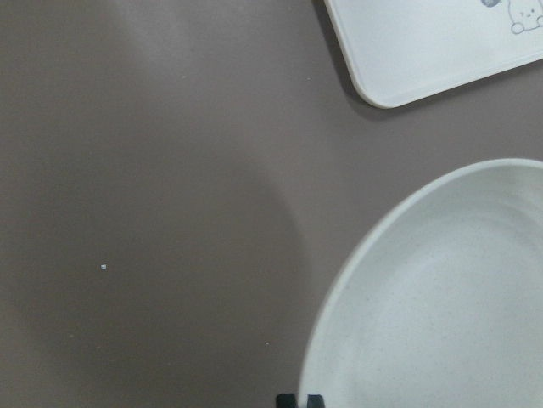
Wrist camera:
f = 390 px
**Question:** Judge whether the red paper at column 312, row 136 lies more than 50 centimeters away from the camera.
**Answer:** This image doesn't seem to have a red paper in it.

